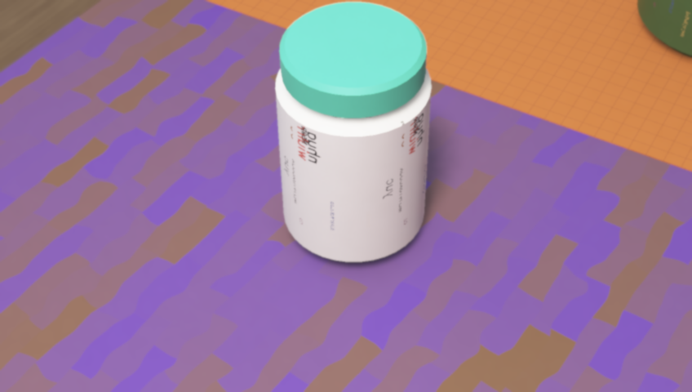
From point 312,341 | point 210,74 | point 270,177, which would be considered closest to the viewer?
point 312,341

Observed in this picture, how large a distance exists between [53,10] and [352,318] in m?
1.442

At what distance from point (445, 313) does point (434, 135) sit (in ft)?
0.346

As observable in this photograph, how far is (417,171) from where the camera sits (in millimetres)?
475

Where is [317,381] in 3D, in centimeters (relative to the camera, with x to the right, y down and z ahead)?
(-1.1, 7.2, 45.8)

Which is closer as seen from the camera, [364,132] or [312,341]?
[364,132]

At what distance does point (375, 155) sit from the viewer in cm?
45.1

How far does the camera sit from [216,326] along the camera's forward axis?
47.8 cm

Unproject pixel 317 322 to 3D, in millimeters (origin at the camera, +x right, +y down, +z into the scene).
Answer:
(-12, 51, 479)

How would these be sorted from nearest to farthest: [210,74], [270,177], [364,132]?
1. [364,132]
2. [270,177]
3. [210,74]

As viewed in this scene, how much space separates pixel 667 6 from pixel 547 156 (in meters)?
0.104

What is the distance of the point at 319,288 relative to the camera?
1.610 feet

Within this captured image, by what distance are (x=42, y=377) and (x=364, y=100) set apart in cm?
16.5

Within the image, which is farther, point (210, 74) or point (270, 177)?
point (210, 74)

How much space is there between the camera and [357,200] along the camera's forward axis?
0.467 meters

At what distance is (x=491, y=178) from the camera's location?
1.756ft

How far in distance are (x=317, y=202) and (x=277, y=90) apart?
0.156 feet

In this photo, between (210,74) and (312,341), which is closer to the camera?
(312,341)

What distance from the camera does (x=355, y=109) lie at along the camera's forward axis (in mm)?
436

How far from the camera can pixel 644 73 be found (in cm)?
58.4

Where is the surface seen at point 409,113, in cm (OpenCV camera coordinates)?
(2.4, -3.1, 44.9)

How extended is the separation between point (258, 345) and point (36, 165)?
14.9 cm

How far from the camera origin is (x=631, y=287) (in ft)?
1.608
